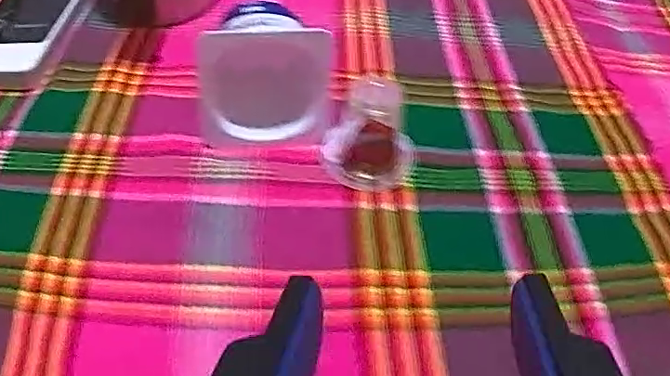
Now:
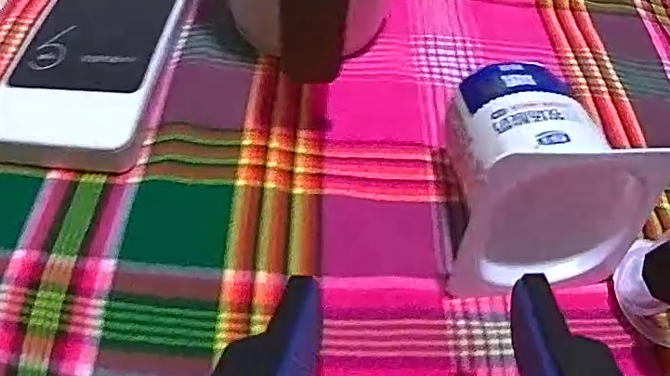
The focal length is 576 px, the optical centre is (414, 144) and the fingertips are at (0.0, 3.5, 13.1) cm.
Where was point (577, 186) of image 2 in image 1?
[259, 58]
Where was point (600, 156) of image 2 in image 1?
[277, 34]
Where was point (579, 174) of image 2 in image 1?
[263, 48]
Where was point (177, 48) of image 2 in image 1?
[78, 21]
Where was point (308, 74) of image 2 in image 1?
[150, 31]
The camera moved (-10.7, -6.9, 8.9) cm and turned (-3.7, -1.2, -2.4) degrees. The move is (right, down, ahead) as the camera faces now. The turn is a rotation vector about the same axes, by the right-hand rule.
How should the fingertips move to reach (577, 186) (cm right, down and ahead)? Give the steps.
In image 1: (259, 58)
Lens distortion: small
Without the rotation = (259, 58) rotated by (3.7, 1.2, 2.4) degrees = (275, 14)
Disparity in x = 275 − 577 = -302 px
Pixels from centre = 275 − 414 = -139 px
Depth = (focal length × move right − pixels from centre × move ahead) / disparity = (576 × (-10.7) − (-139) × 8.9) / (-302) = (-6163.2 − (-1237.1)) / (-302) = -4926.1 / (-302) = 16.3 cm
Right of the camera ≈ 4.8 cm
Down from the camera ≈ 1.2 cm
Offset = (right, down, depth) − fingertips = (4.8, 1.2, 16.3) − (0.0, 3.5, 13.1) = (4.8, -2.3, 3.2) cm
If I closed now, would that point be between the fingertips? no
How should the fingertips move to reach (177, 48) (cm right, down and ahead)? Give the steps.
In image 1: (78, 21)
Lens distortion: too large to triangulate
Estimated depth ≈ 23.6 cm
Right of the camera ≈ -10.4 cm
Down from the camera ≈ -4.2 cm
Offset = (right, down, depth) − fingertips = (-10.4, -4.2, 23.6) − (0.0, 3.5, 13.1) = (-10.4, -7.7, 10.5) cm
If I closed now, would that point be between the fingertips? no
